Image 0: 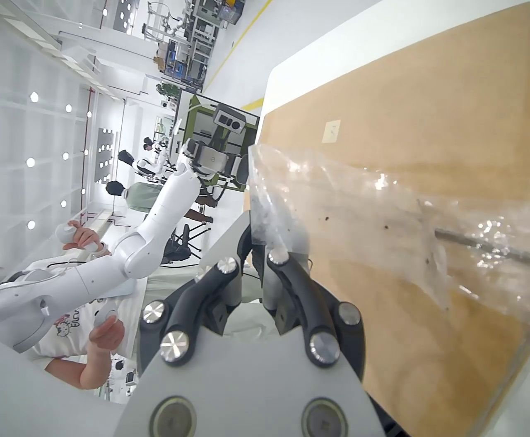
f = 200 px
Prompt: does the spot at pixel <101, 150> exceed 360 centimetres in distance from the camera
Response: Yep

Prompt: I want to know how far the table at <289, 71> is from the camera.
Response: Approx. 54.6 centimetres

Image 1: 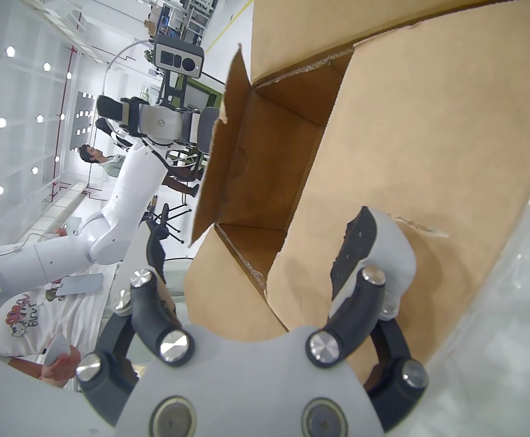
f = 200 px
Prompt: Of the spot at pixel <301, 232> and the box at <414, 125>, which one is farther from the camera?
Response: The spot at pixel <301, 232>

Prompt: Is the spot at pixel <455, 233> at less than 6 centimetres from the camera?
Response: Nope

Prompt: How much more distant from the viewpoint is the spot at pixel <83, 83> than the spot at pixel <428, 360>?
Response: Approx. 453.8 centimetres

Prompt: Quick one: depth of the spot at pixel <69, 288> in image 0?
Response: Approx. 41.5 centimetres

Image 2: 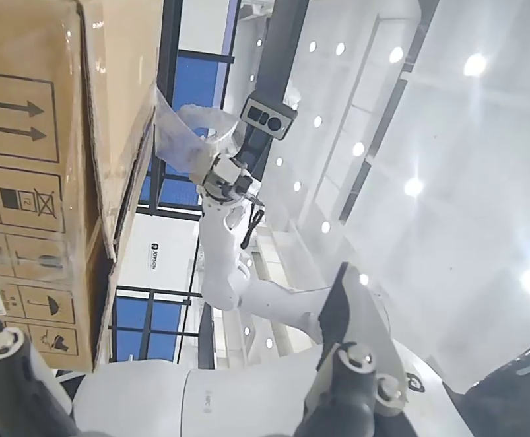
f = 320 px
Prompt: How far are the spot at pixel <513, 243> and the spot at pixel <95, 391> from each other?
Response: Approx. 497.4 centimetres

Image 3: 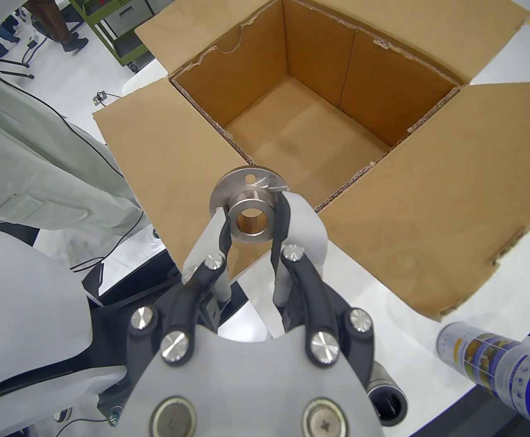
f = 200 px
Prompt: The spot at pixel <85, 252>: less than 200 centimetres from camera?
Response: Yep

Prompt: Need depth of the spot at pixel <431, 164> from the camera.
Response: Approx. 15.7 centimetres

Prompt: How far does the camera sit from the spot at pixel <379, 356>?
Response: Approx. 27.4 centimetres

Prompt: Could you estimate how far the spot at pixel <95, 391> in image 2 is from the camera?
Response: Approx. 45.8 centimetres

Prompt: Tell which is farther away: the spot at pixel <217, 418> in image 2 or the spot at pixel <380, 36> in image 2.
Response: The spot at pixel <380, 36> in image 2

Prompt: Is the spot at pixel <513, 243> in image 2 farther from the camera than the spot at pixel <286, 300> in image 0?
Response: Yep

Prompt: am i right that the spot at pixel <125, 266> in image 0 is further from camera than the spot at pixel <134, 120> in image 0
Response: Nope

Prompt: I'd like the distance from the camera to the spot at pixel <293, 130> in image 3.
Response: Approx. 39.1 centimetres

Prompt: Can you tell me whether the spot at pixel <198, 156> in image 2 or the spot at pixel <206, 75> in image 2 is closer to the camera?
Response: The spot at pixel <198, 156> in image 2

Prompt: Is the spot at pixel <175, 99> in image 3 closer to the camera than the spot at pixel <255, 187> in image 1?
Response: Yep

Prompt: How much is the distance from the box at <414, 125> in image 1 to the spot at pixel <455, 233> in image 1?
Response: Approx. 6.0 centimetres

